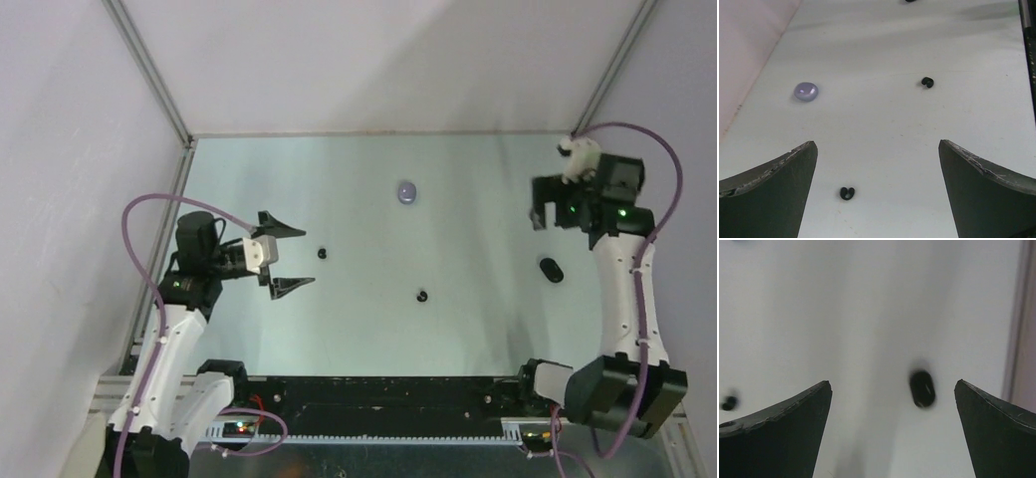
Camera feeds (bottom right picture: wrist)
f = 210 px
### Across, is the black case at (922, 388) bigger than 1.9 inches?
no

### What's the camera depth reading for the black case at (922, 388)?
About 13.7 inches.

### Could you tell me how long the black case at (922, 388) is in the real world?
It measures roughly 2.6 inches.

